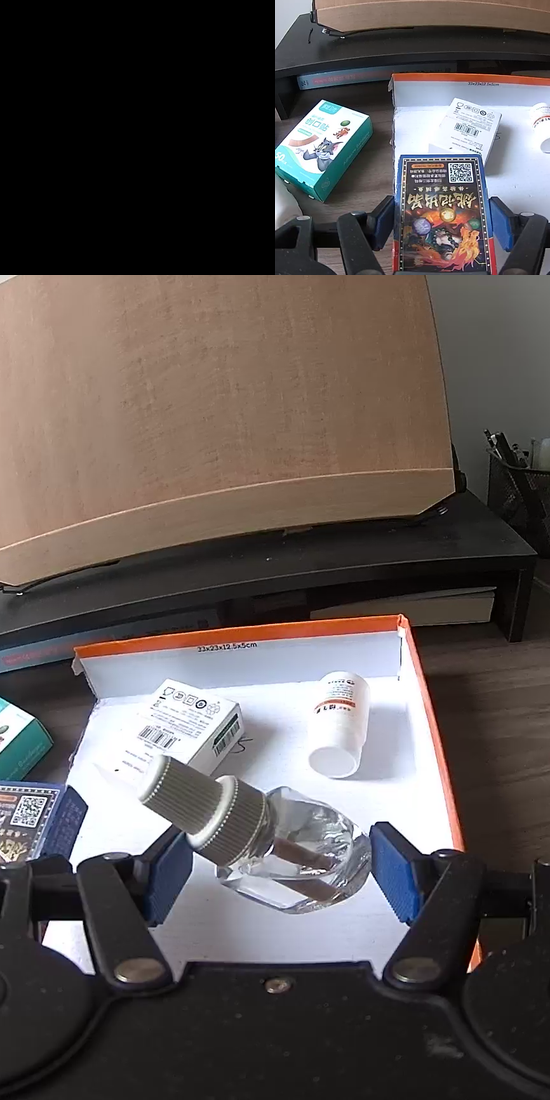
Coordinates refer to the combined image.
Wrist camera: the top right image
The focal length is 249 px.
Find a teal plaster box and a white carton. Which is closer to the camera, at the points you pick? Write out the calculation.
Teal plaster box: pixel (321, 150), depth: about 21.7 cm
White carton: pixel (474, 124), depth: about 26.0 cm
Comparison: 21.7 < 26.0
Closer to the camera: teal plaster box
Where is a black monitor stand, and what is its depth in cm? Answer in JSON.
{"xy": [431, 50], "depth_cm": 26.8}
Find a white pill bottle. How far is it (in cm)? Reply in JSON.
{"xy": [546, 127], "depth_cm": 26.7}
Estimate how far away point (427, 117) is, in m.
0.30
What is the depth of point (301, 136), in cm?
22.6
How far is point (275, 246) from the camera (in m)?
0.07
